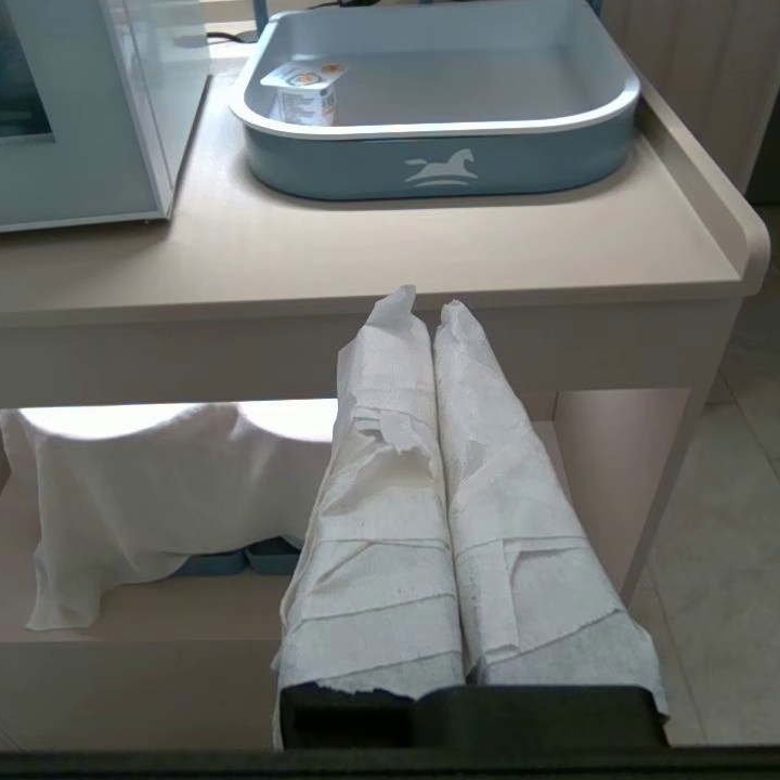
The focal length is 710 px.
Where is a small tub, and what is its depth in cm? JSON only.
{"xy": [488, 88], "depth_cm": 73.7}
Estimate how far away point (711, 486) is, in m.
1.43
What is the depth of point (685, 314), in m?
0.49
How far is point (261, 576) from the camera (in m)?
0.90
